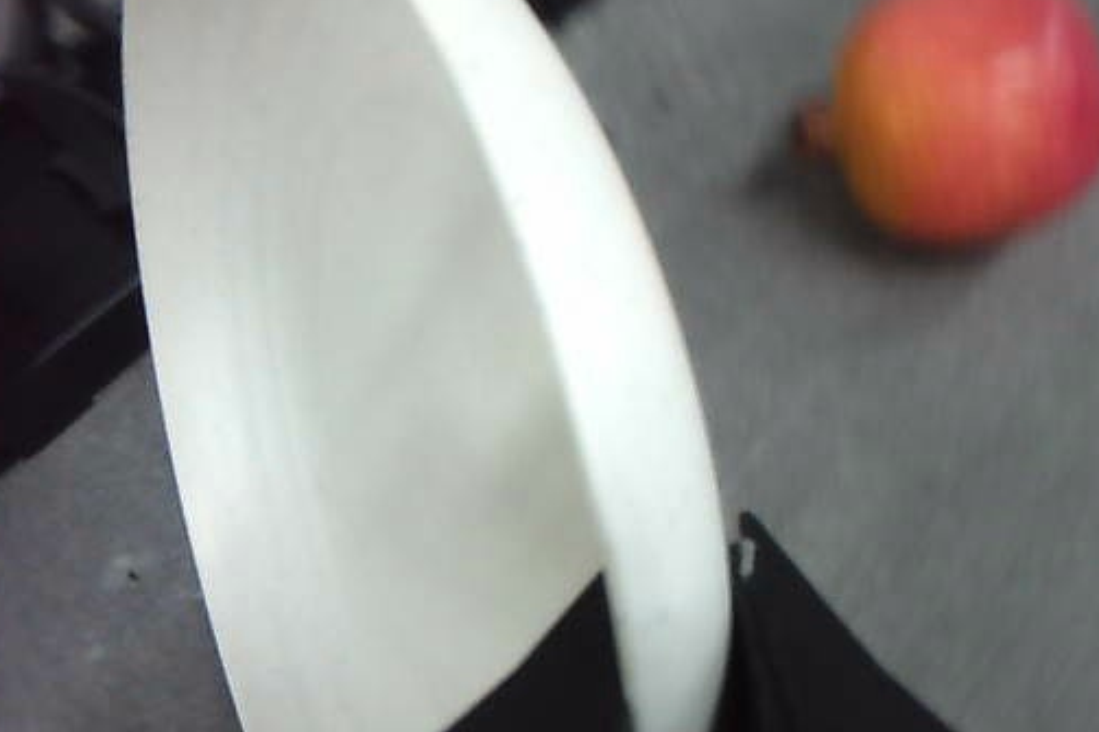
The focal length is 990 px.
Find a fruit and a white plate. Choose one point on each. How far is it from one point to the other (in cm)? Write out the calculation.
Fruit: pixel (966, 123), depth: about 25.9 cm
White plate: pixel (433, 414), depth: about 18.3 cm
Offset across the image: about 13.7 cm
Depth offset = 25.9 - 18.3 = 7.6 cm
Distance = sqrt(offset across the image^2 + depth offset^2) = sqrt(13.7^2 + 7.6^2) = 15.7 cm
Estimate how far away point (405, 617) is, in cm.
19.8
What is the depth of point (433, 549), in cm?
19.0
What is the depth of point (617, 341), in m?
0.082
